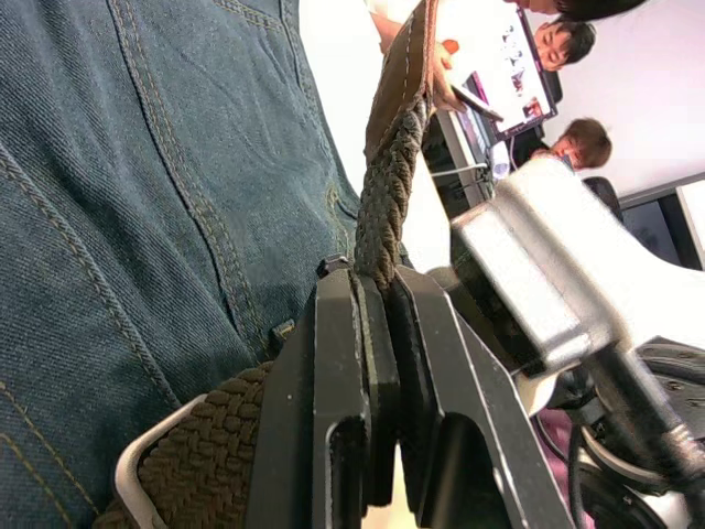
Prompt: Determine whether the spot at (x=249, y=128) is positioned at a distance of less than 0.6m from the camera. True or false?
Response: True

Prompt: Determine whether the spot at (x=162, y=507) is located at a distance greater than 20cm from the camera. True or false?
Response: False

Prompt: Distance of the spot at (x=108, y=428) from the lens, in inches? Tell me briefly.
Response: From where the picture was taken, the spot at (x=108, y=428) is about 4.5in away.

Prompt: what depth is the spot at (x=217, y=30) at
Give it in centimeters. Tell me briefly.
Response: The estimated depth of the spot at (x=217, y=30) from the camera is 24.0cm.

